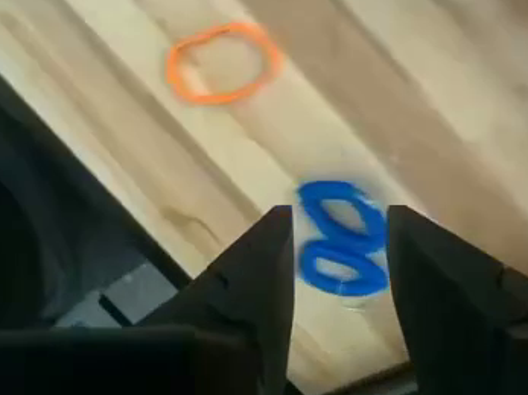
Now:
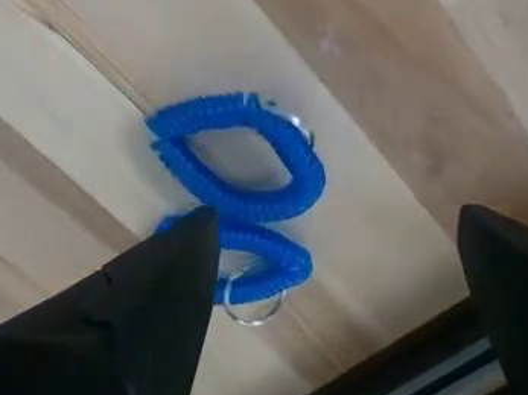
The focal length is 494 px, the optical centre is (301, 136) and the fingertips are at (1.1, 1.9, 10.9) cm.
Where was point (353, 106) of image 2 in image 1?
[412, 192]
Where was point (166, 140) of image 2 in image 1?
[307, 201]
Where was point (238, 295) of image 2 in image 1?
[346, 291]
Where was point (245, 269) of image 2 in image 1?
[349, 276]
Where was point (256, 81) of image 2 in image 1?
[354, 175]
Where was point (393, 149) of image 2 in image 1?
[440, 219]
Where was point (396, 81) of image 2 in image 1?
[438, 180]
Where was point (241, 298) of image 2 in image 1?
[347, 293]
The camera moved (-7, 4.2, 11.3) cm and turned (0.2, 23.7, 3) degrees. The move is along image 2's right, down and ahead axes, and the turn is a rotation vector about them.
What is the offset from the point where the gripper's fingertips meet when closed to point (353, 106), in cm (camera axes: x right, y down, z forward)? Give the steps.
In image 1: (412, 192)
Lens distortion: small
Corrected for the turn = (412, 192) rotated by (-0.2, -23.7, -3) degrees = (208, 193)
Disparity in x = 208 - 353 = -145 px
Pixels from centre = 208 - 301 = -93 px
Depth = (focal length · move right - pixels from centre · move ahead) / disparity = (494 · (-7) - (-93) · 11.3) / (-145) = (-3458 - (-1050.9)) / (-145) = -2407.1 / (-145) = 16.6 cm
Right of the camera = (x - centre x) · depth / focal length = (353 - 301) · 16.6 / 494 = 1.7 cm
Down from the camera = (y - centre y) · depth / focal length = (106 - 136) · 16.6 / 494 = -1.0 cm
Offset = (right, down, depth) - fingertips = (1.7, -1.0, 16.6) - (1.1, 1.9, 10.9) = (0.6, -2.9, 5.7) cm
Between the fingers? no
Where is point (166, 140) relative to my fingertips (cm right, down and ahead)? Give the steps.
In image 1: (307, 201)
Lens distortion: small
Corrected for the turn = (307, 201) rotated by (-0.2, -23.7, -3) degrees = (95, 214)
Disparity in y = 214 - 140 = 74 px
Pixels from centre = 214 - 136 = 78 px
Depth = (focal length · move down - pixels from centre · move ahead) / disparity = (494 · 4.2 - 78 · 11.3) / 74 = (2074.8 - 881.4) / 74 = 1193.4 / 74 = 16.1 cm
Right of the camera = (x - centre x) · depth / focal length = (166 - 301) · 16.1 / 494 = -4.4 cm
Down from the camera = (y - centre y) · depth / focal length = (140 - 136) · 16.1 / 494 = 0.1 cm
Offset = (right, down, depth) - fingertips = (-4.4, 0.1, 16.1) - (1.1, 1.9, 10.9) = (-5.5, -1.8, 5.2) cm
Between the fingers? no
